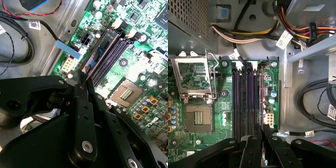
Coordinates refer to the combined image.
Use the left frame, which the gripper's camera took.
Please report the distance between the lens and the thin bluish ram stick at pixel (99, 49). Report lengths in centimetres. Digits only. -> 18
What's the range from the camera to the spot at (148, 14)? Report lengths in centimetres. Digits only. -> 17
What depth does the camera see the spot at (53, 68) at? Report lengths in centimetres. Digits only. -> 20
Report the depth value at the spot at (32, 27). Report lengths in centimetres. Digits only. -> 16
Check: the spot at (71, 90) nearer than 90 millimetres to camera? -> No.
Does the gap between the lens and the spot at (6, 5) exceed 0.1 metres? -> Yes.
